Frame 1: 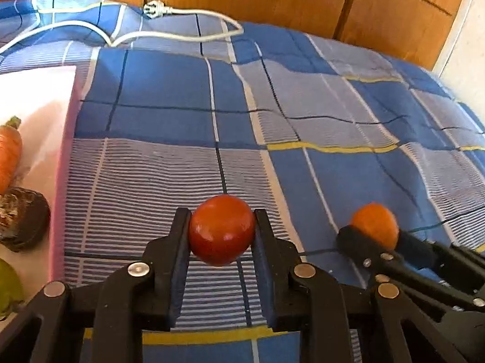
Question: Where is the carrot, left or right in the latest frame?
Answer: left

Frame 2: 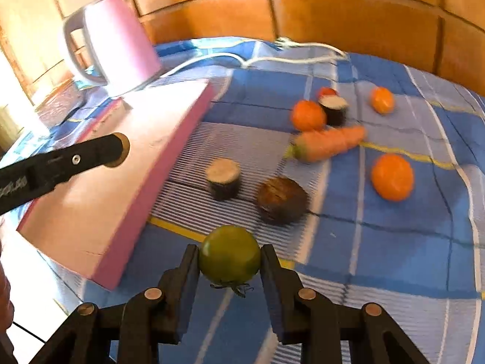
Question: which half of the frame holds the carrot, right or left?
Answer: right

